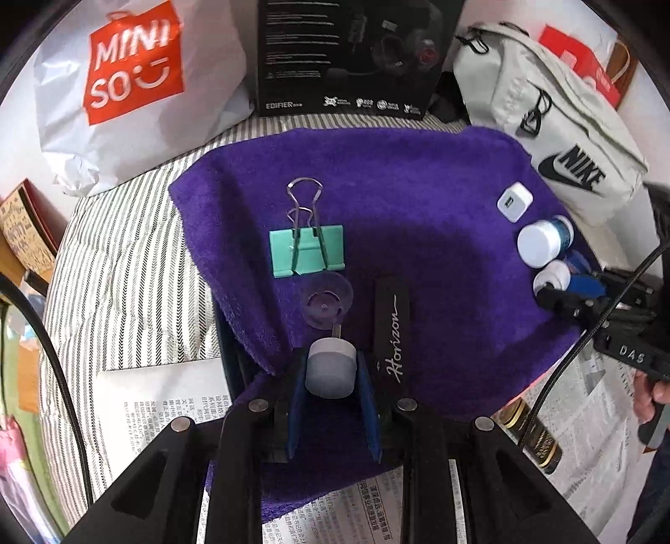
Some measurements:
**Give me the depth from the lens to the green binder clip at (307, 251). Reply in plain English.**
5.6 inches or so.

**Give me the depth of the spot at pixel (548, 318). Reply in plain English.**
6.1 inches or so.

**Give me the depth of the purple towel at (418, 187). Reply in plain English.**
7.7 inches or so.

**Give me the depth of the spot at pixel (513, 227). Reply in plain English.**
7.6 inches or so.

